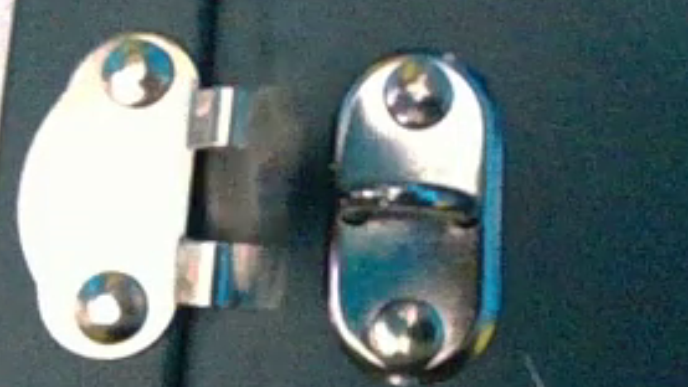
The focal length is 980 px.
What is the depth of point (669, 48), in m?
0.065
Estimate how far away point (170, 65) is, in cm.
6.6
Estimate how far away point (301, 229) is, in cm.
6.6
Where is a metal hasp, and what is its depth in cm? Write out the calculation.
Pixel: (416, 229)
Opposite edges: (414, 55), (414, 383)
Apparent span = 383 - 55 = 328 px
Actual span ≈ 2.1 cm
Depth = focal length * actual span / apparent span = 980 * 2.1 / 328 = 6.3 cm
